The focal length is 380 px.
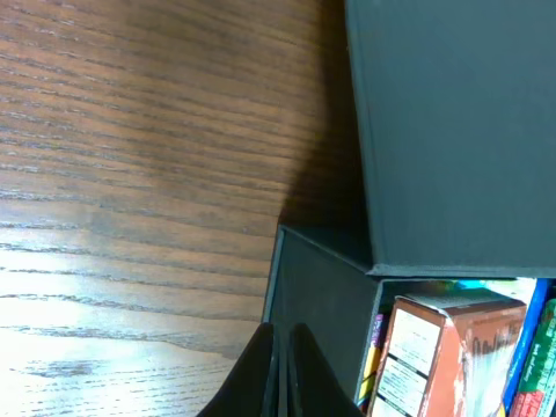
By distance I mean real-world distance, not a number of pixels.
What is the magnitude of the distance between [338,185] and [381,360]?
95 mm

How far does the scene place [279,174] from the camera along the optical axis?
196 mm

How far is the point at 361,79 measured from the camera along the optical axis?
0.149 metres

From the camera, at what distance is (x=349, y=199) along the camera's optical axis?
21.6cm

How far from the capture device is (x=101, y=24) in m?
0.152

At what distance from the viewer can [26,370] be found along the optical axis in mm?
166

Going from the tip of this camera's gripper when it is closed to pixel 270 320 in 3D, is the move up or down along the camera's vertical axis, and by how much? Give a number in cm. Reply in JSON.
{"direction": "down", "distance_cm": 2.7}

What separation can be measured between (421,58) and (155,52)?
117mm

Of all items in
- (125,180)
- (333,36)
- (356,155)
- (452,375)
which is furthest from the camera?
(356,155)

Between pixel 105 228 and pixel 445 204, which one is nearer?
pixel 445 204

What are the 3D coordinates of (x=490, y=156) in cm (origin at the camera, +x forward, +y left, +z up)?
(16.8, -9.6, 2.3)

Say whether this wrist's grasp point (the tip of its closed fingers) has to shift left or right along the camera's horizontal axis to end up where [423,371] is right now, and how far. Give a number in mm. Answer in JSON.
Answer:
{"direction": "right", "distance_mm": 56}

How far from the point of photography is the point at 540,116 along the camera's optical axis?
0.196m

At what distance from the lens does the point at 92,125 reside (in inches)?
6.21

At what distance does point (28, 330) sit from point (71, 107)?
98 millimetres

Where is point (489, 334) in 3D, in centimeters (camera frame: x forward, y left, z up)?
(15.5, -8.8, -5.2)

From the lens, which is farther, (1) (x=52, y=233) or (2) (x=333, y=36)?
(2) (x=333, y=36)

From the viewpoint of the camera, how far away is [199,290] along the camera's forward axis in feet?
0.626

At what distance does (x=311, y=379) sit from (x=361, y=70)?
0.124 meters

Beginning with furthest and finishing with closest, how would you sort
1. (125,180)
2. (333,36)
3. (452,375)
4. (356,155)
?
(356,155), (333,36), (125,180), (452,375)

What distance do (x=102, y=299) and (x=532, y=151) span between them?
21.9cm

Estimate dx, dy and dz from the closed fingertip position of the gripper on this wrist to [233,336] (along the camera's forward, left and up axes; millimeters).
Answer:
(108, 24, -35)

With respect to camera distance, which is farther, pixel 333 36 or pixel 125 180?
pixel 333 36

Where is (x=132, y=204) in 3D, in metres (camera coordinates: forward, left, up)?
(0.170, 0.066, 0.002)

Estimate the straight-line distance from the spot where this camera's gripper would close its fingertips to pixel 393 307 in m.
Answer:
0.074

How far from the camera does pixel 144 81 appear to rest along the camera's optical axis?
16.2 cm

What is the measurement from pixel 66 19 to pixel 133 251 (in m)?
0.100
